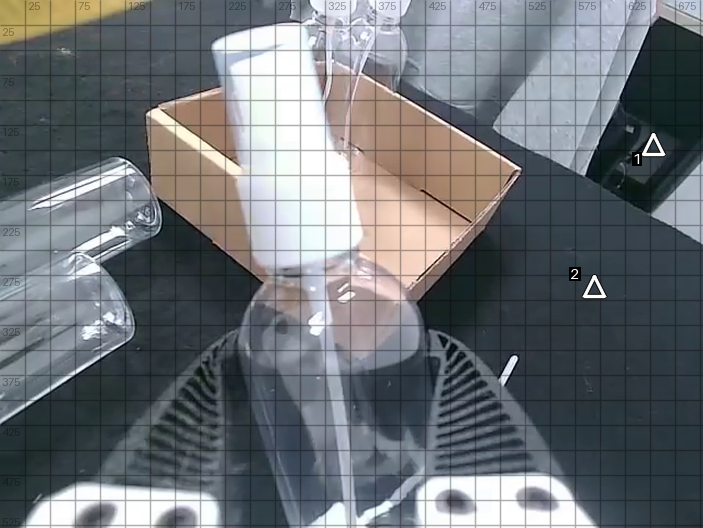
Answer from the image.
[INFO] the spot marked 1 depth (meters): 1.13
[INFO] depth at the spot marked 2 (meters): 0.31
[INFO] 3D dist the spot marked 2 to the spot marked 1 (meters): 1.02
